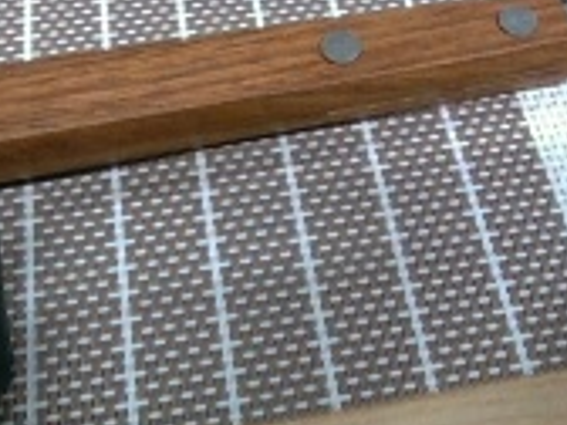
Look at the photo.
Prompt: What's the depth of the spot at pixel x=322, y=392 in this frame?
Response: around 9.5cm

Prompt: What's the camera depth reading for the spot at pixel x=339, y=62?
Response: around 10.5cm

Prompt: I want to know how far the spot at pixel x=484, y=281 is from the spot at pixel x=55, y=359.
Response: around 5.9cm

